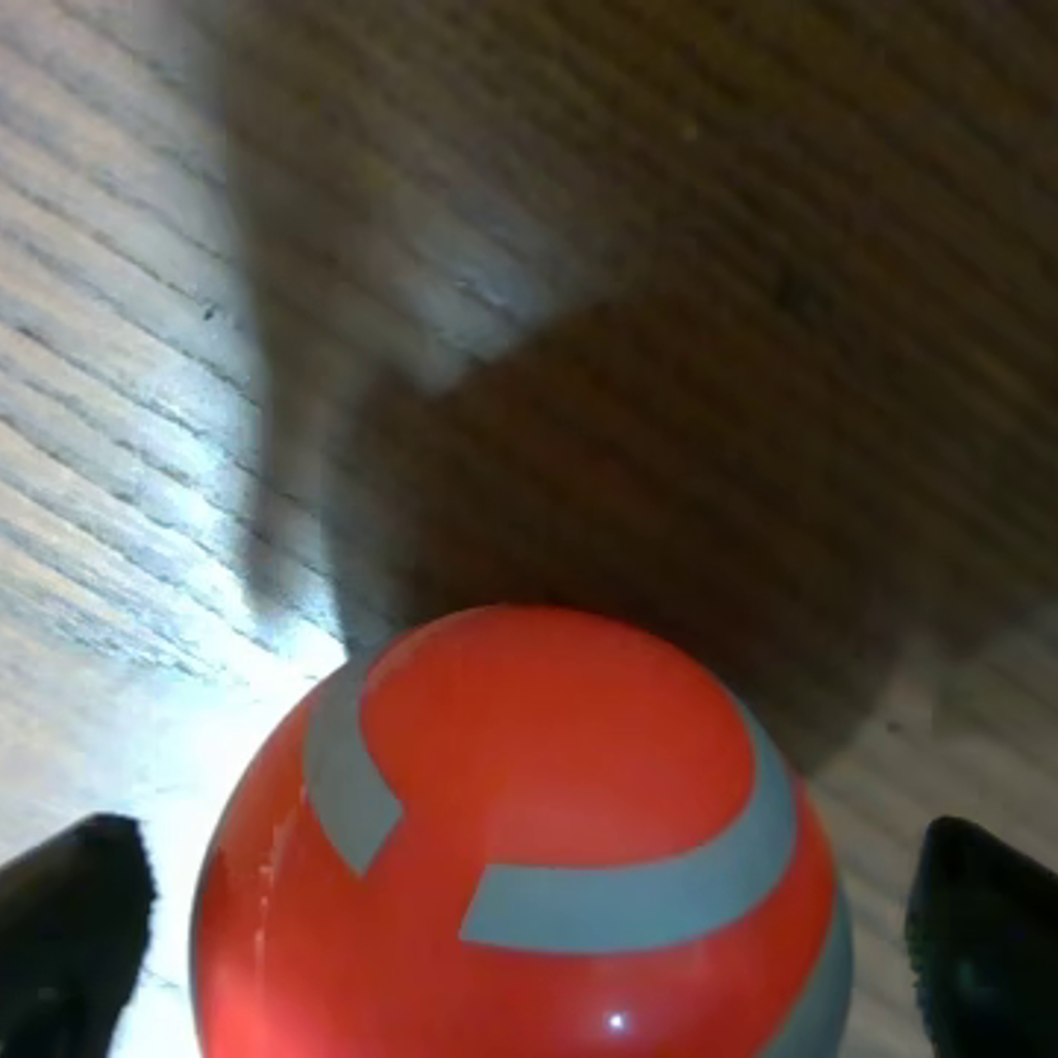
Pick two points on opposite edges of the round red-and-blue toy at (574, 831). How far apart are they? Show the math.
Actual span ≈ 5.0 cm
Edges: (218, 831), (821, 831)
Apparent span = 821 - 218 = 603 px
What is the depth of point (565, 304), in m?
0.091
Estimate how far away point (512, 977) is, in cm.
6.4
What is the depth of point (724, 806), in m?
0.074
